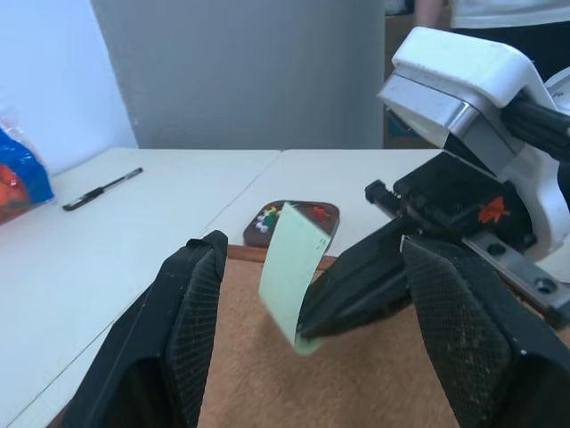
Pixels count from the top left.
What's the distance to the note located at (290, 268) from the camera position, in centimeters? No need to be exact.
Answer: About 16 centimeters
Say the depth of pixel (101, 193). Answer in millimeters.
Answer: About 531 millimeters
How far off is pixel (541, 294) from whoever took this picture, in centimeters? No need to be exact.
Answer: About 11 centimeters
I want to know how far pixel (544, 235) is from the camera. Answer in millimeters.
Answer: About 134 millimeters
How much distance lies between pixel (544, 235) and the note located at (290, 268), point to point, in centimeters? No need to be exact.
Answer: About 10 centimeters
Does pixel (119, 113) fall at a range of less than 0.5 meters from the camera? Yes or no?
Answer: No
